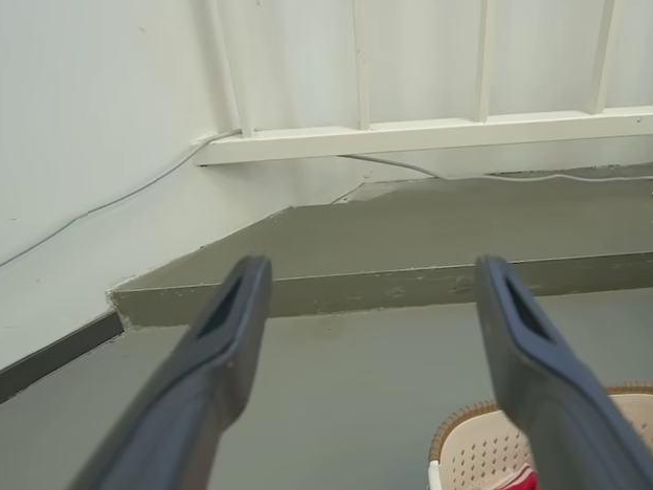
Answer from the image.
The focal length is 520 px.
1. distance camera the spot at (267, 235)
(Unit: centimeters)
95.3 centimeters
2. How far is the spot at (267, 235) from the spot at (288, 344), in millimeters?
234 millimeters
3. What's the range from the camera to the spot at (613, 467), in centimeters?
6.2 centimeters
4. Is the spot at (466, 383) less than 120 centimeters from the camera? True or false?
true
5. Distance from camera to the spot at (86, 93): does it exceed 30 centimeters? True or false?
true
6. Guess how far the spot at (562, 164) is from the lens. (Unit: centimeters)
106.3 centimeters
